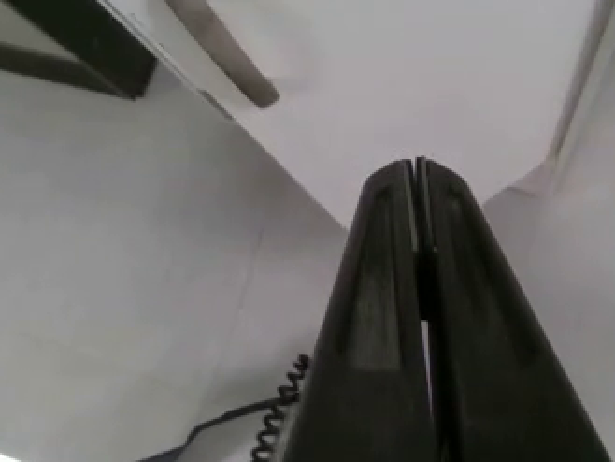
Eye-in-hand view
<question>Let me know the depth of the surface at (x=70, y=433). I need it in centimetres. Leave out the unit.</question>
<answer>111.7</answer>
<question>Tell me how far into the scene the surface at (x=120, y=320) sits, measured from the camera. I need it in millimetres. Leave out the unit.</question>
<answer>1127</answer>
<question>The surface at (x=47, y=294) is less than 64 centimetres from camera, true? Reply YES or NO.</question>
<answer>NO</answer>
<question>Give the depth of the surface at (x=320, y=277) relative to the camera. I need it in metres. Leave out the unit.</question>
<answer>1.023</answer>
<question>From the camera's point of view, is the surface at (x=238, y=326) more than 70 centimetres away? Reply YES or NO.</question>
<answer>YES</answer>
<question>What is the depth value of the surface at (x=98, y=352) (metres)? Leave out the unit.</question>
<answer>1.128</answer>
